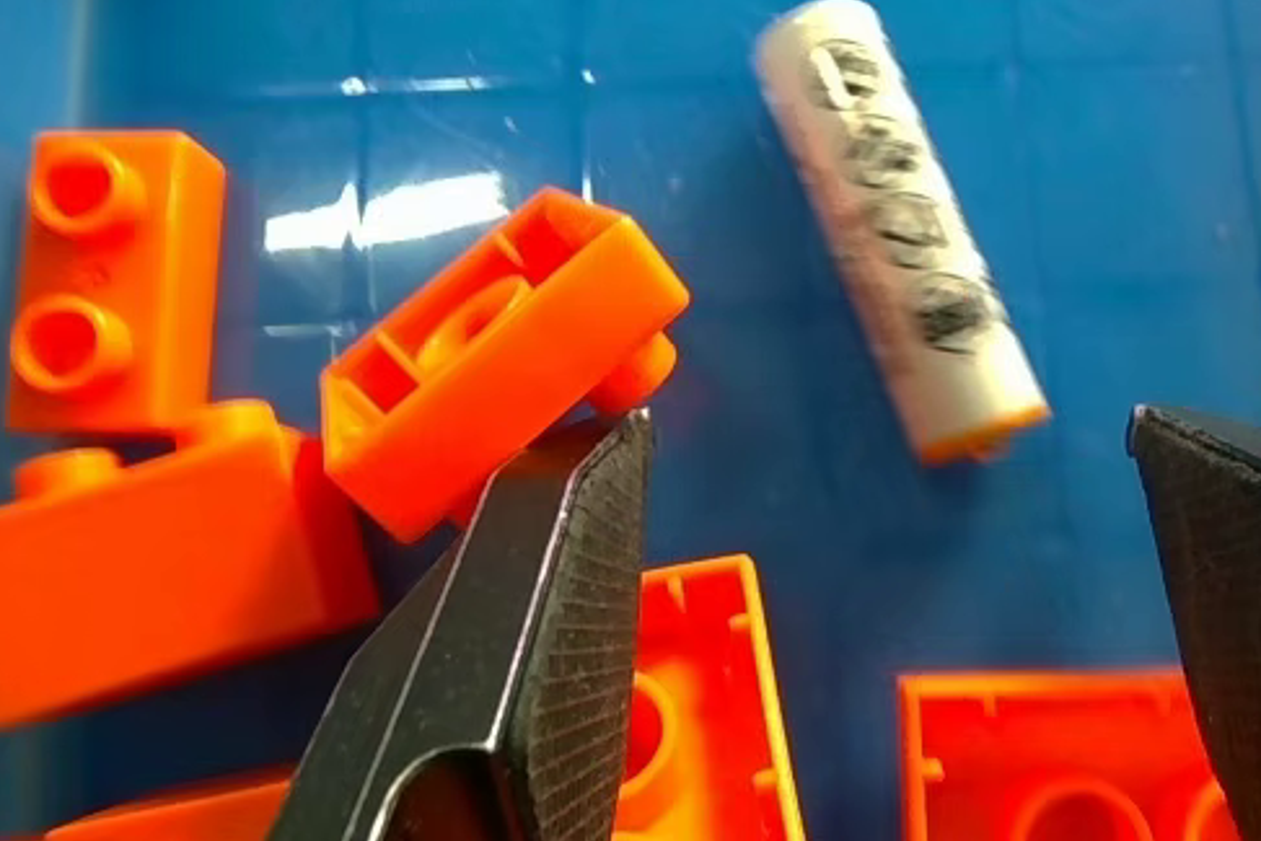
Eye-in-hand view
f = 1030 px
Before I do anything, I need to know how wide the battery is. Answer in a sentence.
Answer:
It's about 0.014 m across.
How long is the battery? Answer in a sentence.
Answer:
My estimate is 0.055 m.
